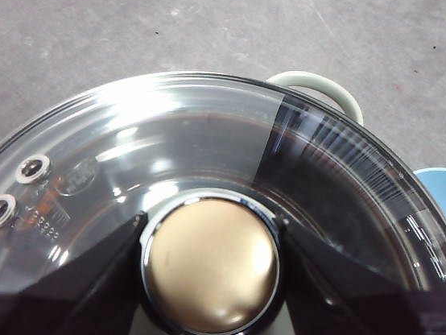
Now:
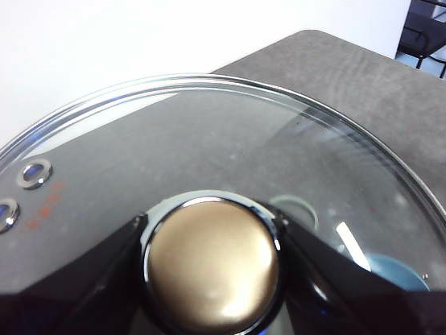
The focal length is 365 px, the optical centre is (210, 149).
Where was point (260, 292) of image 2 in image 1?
moved
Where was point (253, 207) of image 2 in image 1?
moved
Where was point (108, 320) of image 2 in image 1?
on the gripper
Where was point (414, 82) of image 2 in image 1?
out of view
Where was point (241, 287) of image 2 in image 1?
moved
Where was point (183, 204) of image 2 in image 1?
moved
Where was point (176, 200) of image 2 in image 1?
moved
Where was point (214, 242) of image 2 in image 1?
moved
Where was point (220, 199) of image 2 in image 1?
moved
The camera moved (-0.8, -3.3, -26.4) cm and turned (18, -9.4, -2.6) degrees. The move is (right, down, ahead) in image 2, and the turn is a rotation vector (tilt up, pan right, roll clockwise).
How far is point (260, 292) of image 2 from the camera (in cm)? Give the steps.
Match in image 1: it moved, so can't triangulate
Estimated depth ≈ 9.5 cm
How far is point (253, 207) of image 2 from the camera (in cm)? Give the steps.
Match in image 1: it moved, so can't triangulate
Estimated depth ≈ 11.2 cm
